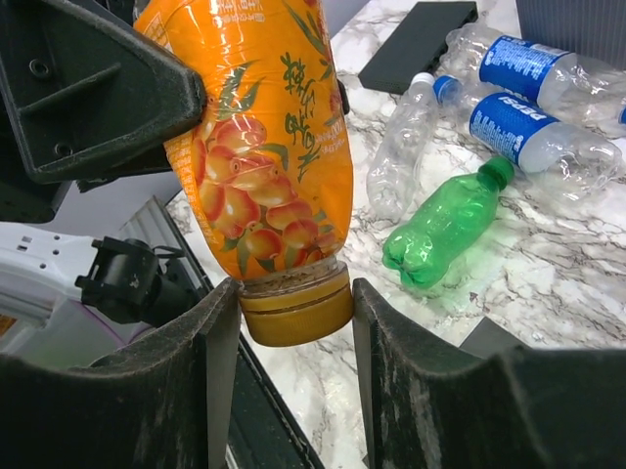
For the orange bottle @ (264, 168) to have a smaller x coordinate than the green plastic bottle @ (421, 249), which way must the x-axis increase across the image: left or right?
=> right
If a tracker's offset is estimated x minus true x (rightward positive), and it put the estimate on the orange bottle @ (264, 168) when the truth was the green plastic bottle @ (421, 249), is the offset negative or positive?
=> negative
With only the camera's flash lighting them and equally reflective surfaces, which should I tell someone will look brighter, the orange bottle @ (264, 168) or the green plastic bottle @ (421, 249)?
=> the orange bottle
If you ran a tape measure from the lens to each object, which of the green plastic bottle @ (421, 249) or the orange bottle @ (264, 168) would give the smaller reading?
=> the orange bottle
